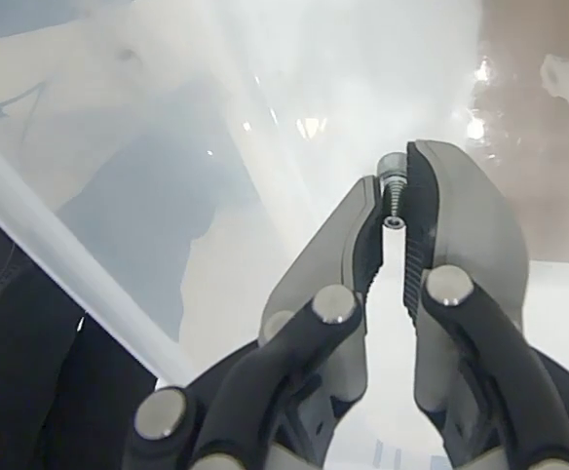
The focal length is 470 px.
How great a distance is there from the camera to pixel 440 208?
10.2cm

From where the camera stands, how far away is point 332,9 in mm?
147

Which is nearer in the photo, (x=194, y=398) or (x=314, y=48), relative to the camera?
(x=194, y=398)

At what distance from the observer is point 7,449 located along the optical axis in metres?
0.545

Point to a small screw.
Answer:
(390, 167)

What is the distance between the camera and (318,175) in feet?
0.683

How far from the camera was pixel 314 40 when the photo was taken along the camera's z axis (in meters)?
0.158

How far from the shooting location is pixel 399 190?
0.121m

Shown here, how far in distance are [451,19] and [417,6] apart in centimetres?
1.2

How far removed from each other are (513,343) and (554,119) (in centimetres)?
11.6

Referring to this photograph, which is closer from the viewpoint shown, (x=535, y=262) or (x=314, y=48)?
(x=314, y=48)

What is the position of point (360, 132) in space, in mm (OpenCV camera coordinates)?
(33, -41, 183)

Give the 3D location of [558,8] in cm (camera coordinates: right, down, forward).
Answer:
(8.5, -7.0, 12.4)

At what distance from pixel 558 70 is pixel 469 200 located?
7.8cm

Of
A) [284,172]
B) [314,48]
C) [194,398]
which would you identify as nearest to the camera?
[194,398]

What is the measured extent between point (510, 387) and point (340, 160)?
14.1 cm

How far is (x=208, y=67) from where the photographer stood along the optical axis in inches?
7.11

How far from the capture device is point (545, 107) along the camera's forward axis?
0.151 meters
